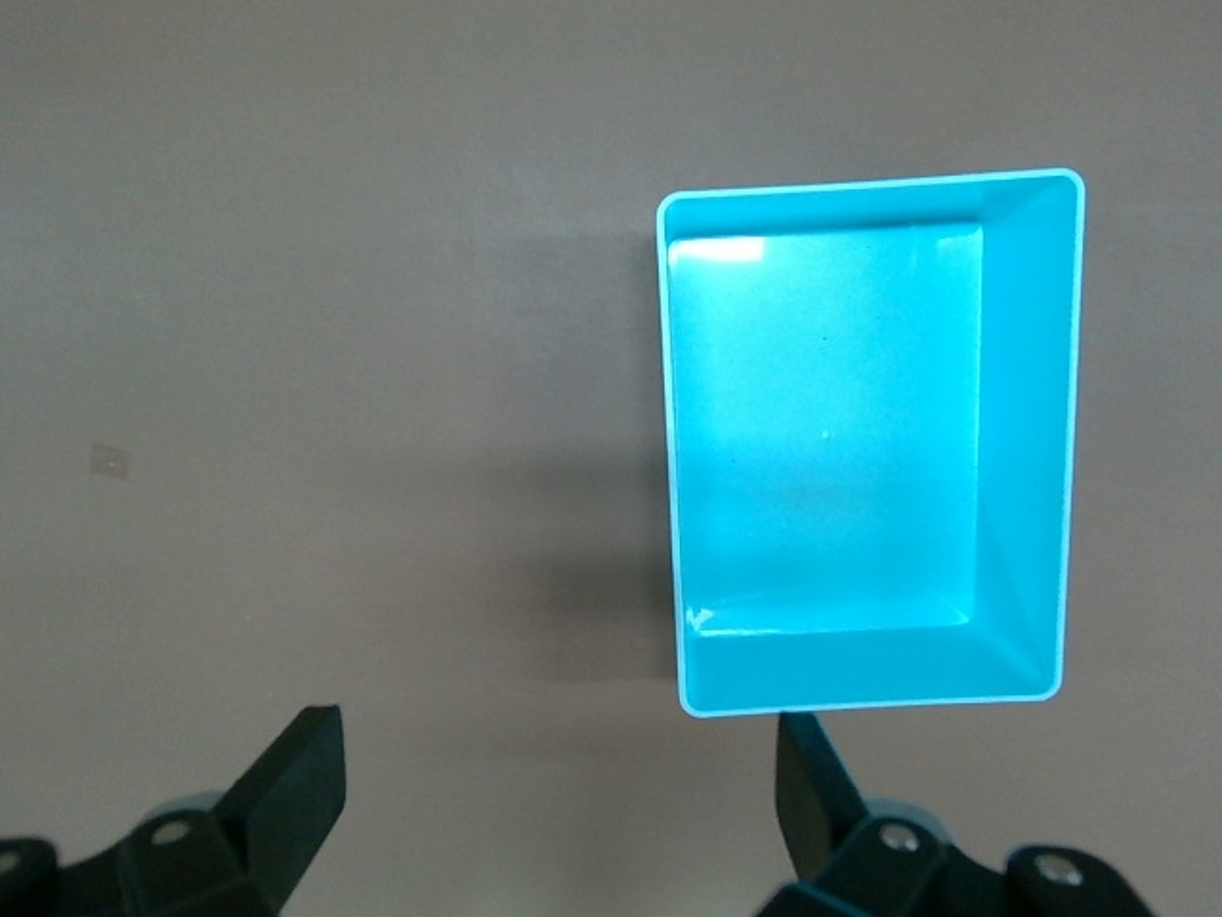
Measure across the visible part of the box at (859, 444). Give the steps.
True size ≈ 25.5 cm
Endpoints: (669, 453), (1073, 434)
Size in pixels = √((1073 − 669)² + (453 − 434)²) = 404 px
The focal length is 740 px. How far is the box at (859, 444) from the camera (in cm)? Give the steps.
Depth = focal length × true size / size in pixels = 740 × 25.5 / 404 = 46.7 cm
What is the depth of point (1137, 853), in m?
0.586
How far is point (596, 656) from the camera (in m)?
0.567
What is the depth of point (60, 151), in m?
0.514
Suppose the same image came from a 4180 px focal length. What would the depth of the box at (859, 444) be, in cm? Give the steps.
Depth = focal length × true size / size in pixels = 4180 × 25.5 / 404 = 263.8 cm
